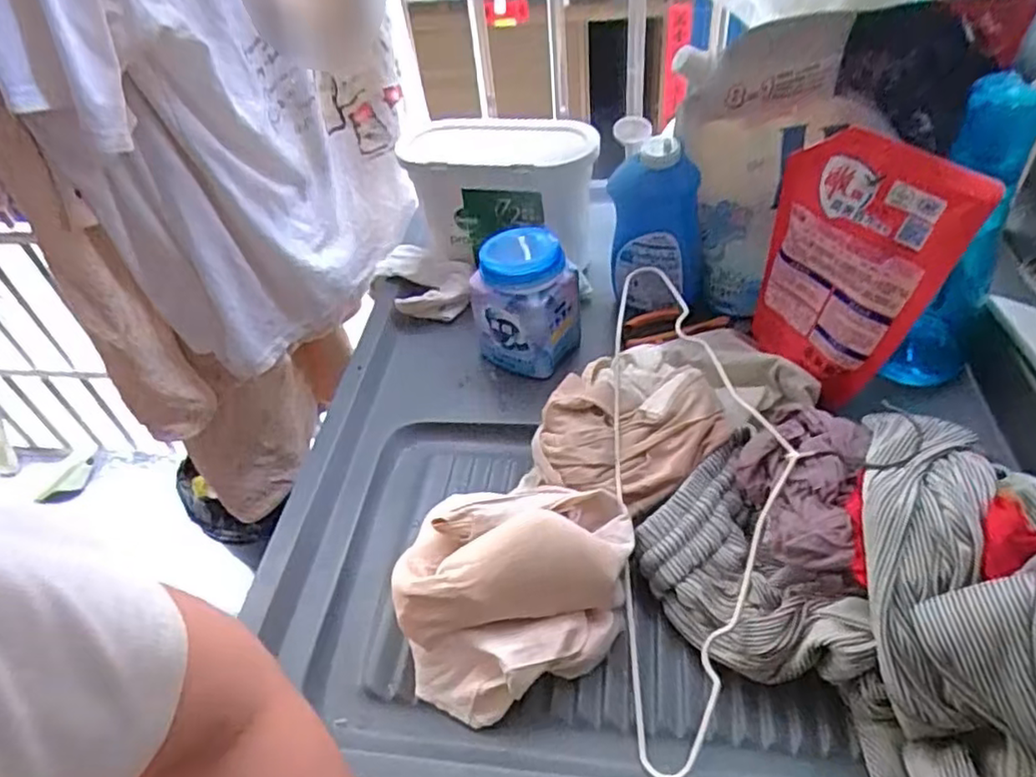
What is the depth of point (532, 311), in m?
0.597
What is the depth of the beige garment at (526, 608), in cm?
46.1
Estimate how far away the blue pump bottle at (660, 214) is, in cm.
62.6
